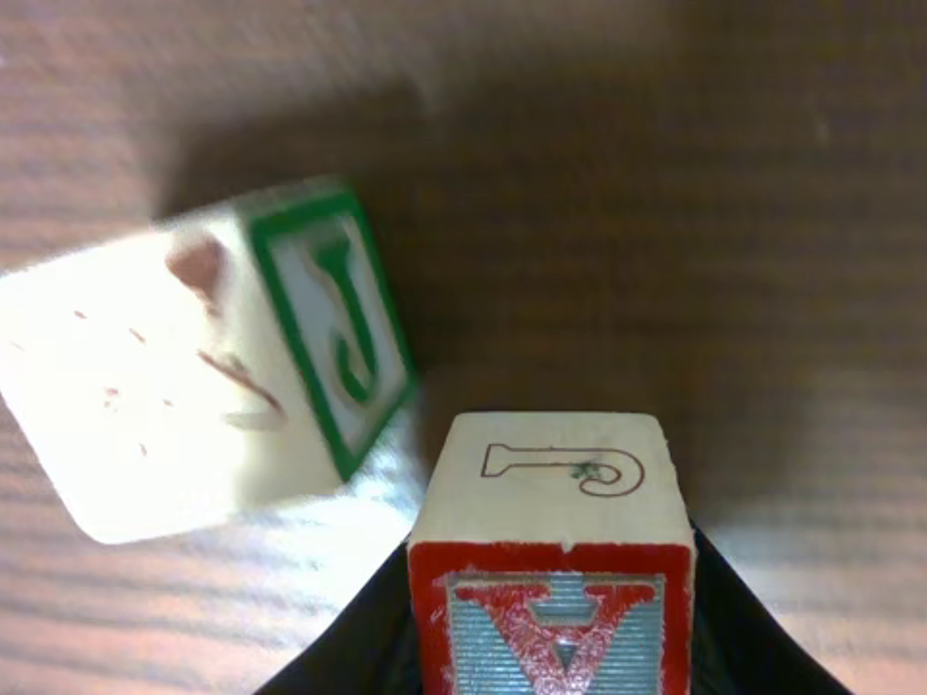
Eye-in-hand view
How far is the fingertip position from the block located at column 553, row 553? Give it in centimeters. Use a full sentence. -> The distance separating the block located at column 553, row 553 from the fingertips is 3.1cm.
